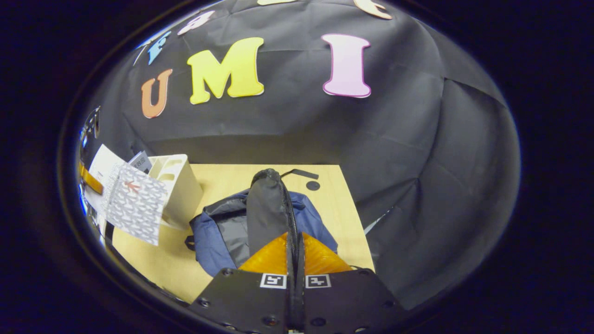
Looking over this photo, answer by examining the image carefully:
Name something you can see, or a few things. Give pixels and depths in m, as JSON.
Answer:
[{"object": "small round black disc", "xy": [313, 185], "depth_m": 0.604}, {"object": "table", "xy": [334, 204], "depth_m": 0.523}, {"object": "blue schoolbag", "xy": [209, 241], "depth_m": 0.360}, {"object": "bookshelf", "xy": [181, 190], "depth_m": 0.414}]

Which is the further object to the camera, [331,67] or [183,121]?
[183,121]

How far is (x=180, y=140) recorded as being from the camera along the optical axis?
0.619 meters

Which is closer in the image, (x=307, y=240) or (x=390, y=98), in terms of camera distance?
(x=307, y=240)

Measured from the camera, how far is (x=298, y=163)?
2.333ft

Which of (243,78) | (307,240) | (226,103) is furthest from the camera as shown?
(226,103)

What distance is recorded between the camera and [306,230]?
1.294 ft

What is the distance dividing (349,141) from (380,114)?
0.182 metres

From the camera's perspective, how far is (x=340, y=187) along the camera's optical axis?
0.595 metres

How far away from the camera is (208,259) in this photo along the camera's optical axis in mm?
314

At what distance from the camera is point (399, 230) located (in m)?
0.663

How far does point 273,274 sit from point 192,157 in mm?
878

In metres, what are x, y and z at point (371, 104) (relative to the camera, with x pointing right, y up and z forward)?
(0.282, 0.318, 0.440)

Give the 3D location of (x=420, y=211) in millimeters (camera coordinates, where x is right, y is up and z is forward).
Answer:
(605, -162, 537)

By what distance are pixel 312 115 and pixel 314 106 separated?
42 millimetres

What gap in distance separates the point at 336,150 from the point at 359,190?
0.907ft

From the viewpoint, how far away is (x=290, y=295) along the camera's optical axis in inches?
2.21

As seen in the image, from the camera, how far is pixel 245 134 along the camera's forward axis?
589 mm
